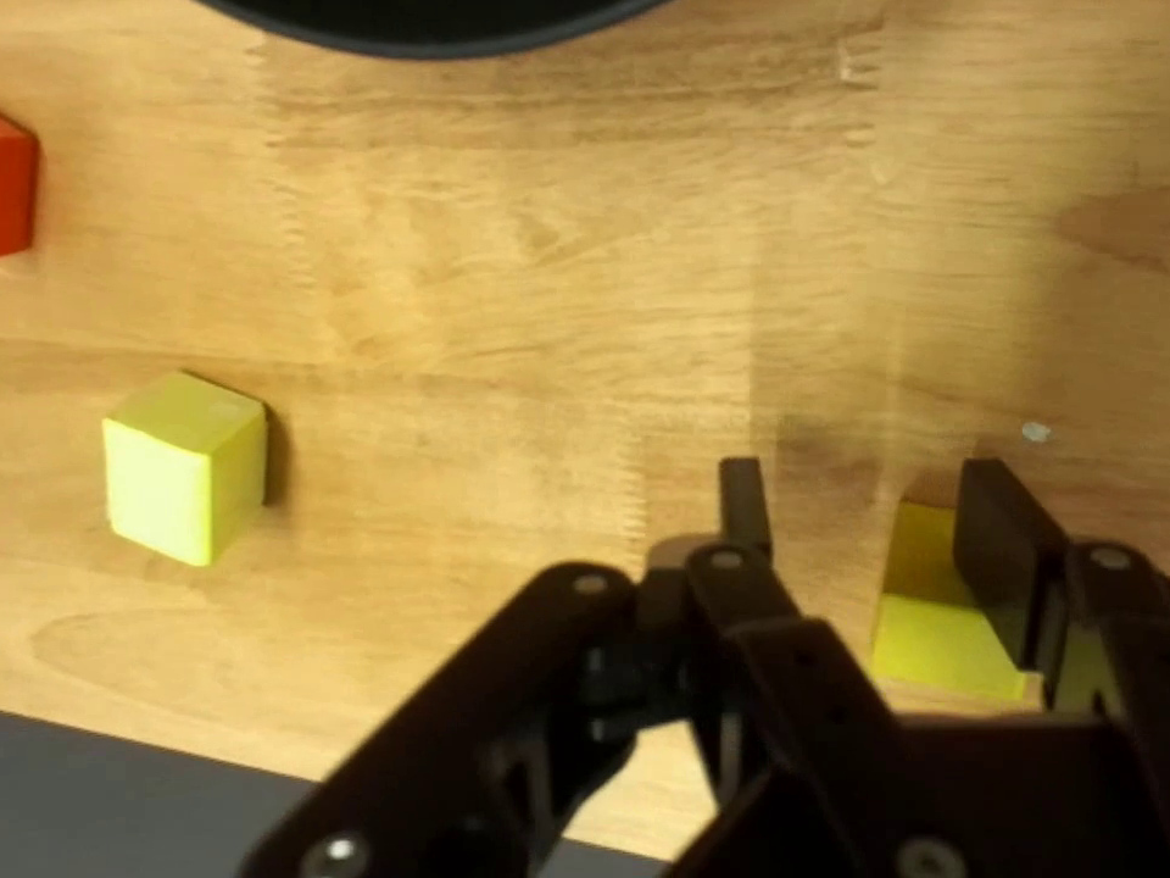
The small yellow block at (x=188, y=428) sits 21 cm from the camera.
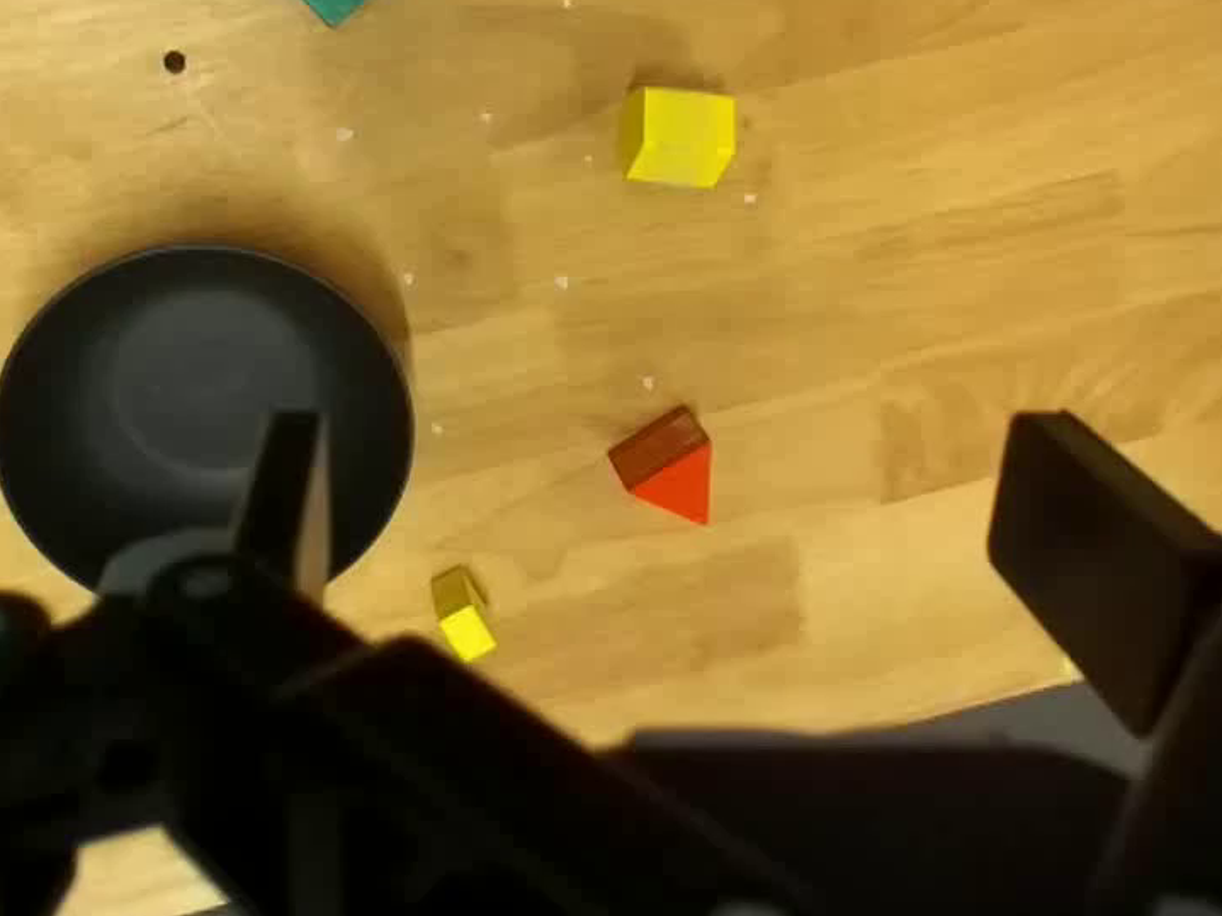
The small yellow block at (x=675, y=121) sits 52 cm from the camera.
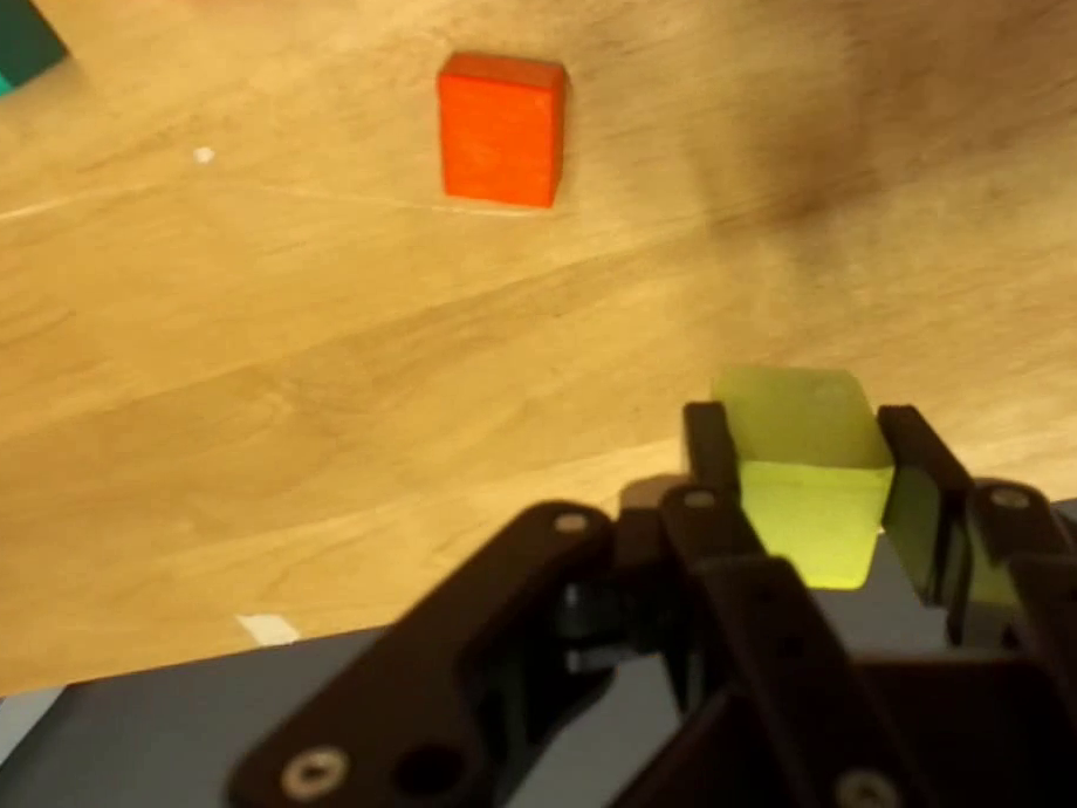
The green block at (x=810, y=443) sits 16 cm from the camera.
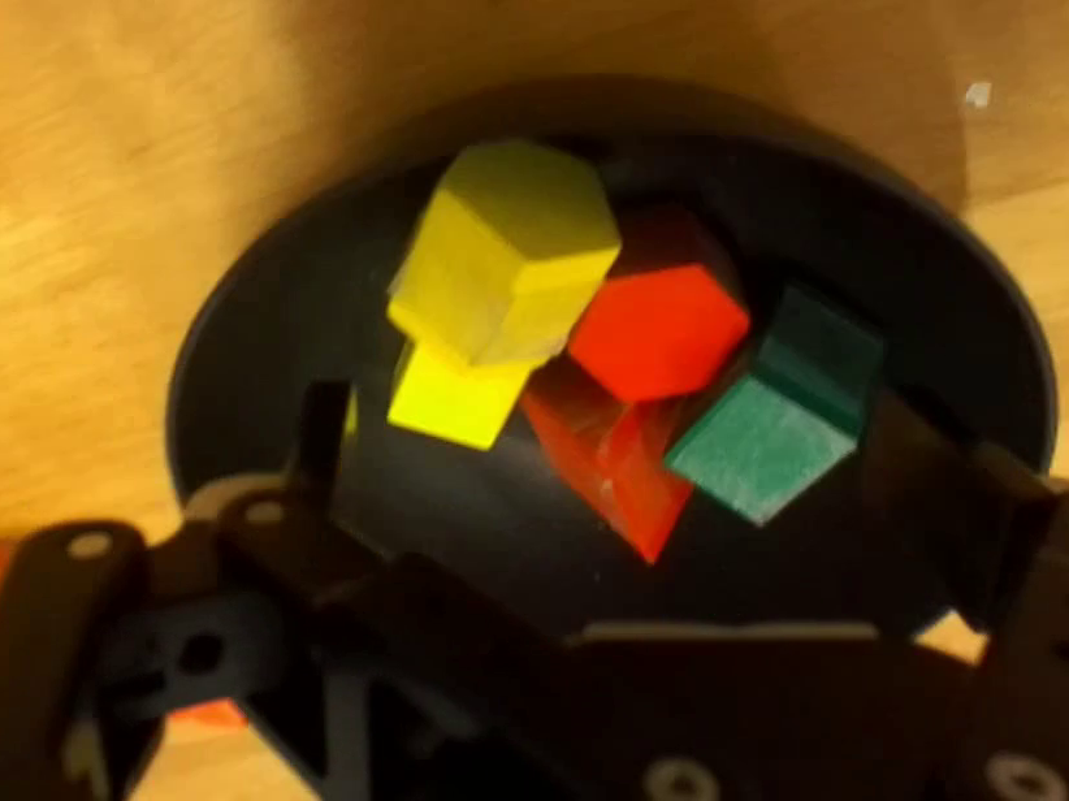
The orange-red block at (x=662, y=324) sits 20 cm from the camera.
